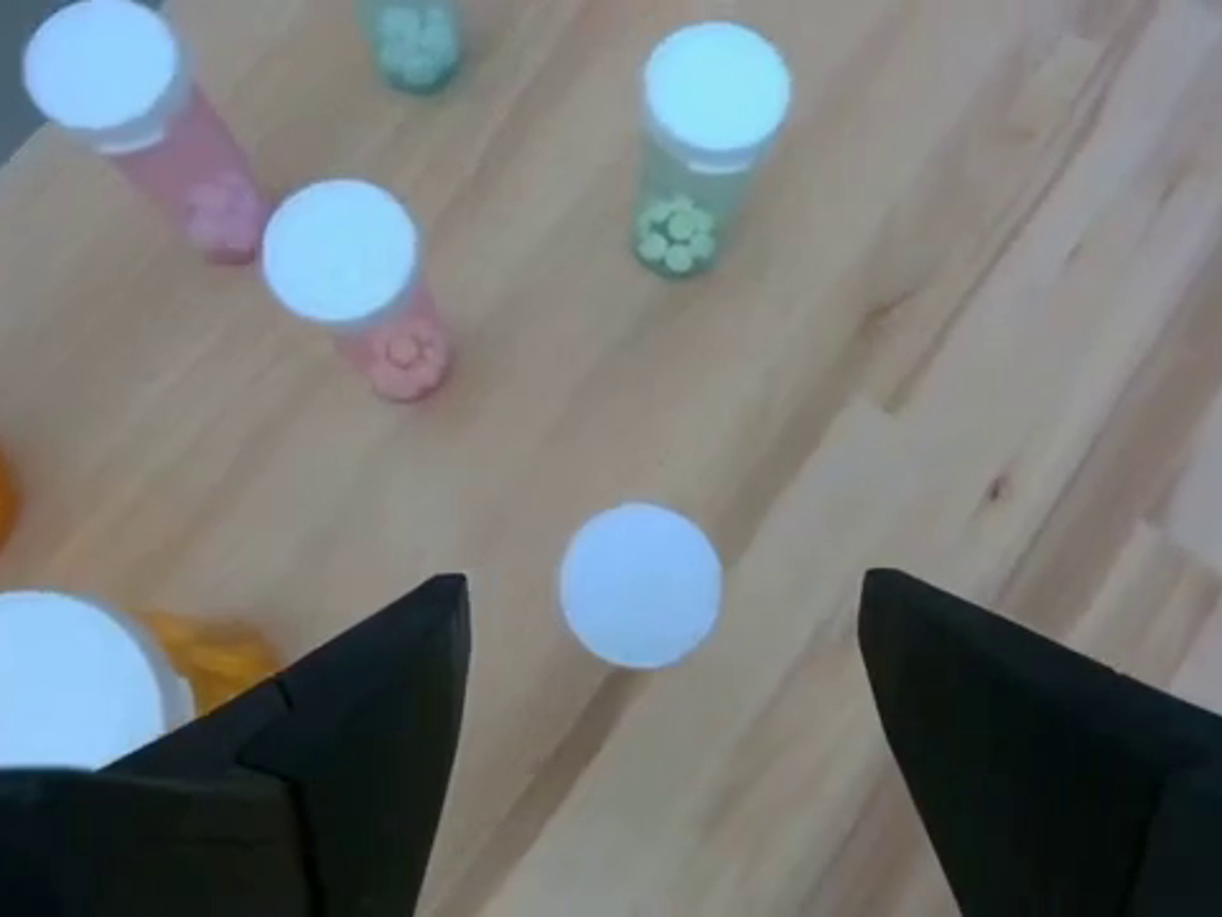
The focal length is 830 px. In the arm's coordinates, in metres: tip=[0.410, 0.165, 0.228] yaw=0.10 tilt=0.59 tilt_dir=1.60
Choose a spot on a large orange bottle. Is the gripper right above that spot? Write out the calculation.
Large orange bottle: pixel (8, 676)
Where the gripper would land: (647, 618)
Gap right in the picture: about -0.095 m
Gap up in the picture: about -0.010 m
Picture right, in the arm's axes = (cos(yaw), sin(yaw)) = (cos(0.10), sin(0.10)) = (0.995, 0.100)
Picture up, in the arm's axes = (-sin(yaw), cos(yaw)) = (-0.100, 0.995)
Move = gap right * picture right + gap up * picture up = -0.095 * (0.995, 0.100) + (-0.010) * (-0.100, 0.995) = (-0.094, -0.019) m
New position = tip + move = (0.410, 0.165) + (-0.094, -0.019) = (0.316, 0.146) m
Distance to move = sqrt((-0.094)^2 + (-0.019)^2) = 0.096 m
Lined up (within 0.02 m)? 0.096 >= 0.02, so no
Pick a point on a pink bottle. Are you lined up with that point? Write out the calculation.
Pink bottle: pixel (642, 584)
Where the gripper would land: (647, 618)
Gap right in the picture: about -0.001 m
Gap up in the picture: about 0.005 m
Picture right, in the arm's axes = (cos(yaw), sin(yaw)) = (cos(0.10), sin(0.10)) = (0.995, 0.100)
Picture up, in the arm's axes = (-sin(yaw), cos(yaw)) = (-0.100, 0.995)
Move = gap right * picture right + gap up * picture up = -0.001 * (0.995, 0.100) + 0.005 * (-0.100, 0.995) = (-0.001, 0.005) m
New position = tip + move = (0.410, 0.165) + (-0.001, 0.005) = (0.409, 0.170) m
Distance to move = sqrt((-0.001)^2 + 0.005^2) = 0.005 m
Lined up (within 0.02 m)? 0.005 < 0.02, so yes
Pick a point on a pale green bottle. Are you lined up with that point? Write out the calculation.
Pale green bottle: pixel (714, 92)
Where the gripper would land: (647, 618)
Gap right in the picture: about 0.012 m
Gap up in the picture: about 0.092 m
Picture right, in the arm's axes = (cos(yaw), sin(yaw)) = (cos(0.10), sin(0.10)) = (0.995, 0.100)
Picture up, in the arm's axes = (-sin(yaw), cos(yaw)) = (-0.100, 0.995)
Move = gap right * picture right + gap up * picture up = 0.012 * (0.995, 0.100) + 0.092 * (-0.100, 0.995) = (0.003, 0.093) m
New position = tip + move = (0.410, 0.165) + (0.003, 0.093) = (0.413, 0.258) m
Distance to move = sqrt(0.003^2 + 0.093^2) = 0.093 m
Lined up (within 0.02 m)? 0.093 >= 0.02, so no
